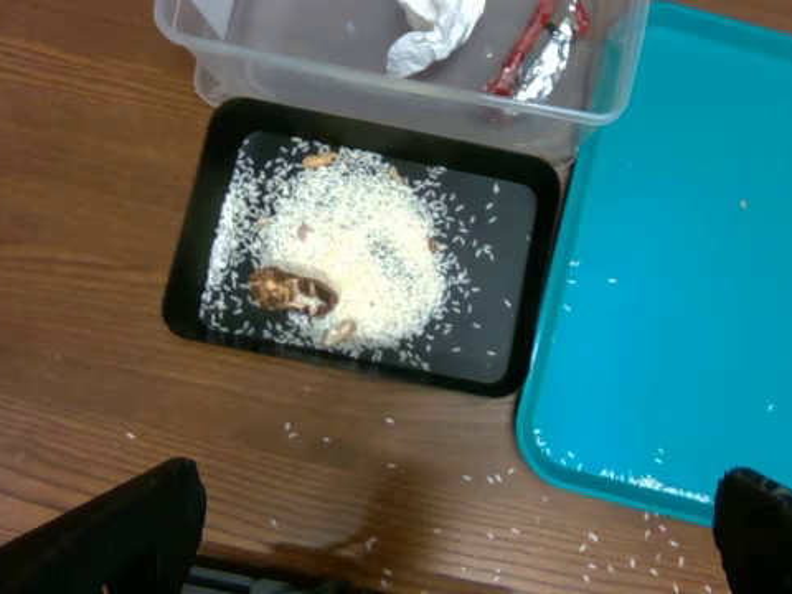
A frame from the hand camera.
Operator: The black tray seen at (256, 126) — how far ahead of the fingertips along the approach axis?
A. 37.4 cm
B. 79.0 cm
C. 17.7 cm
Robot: A
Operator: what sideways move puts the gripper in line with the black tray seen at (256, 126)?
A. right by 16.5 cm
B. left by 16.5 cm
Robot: B
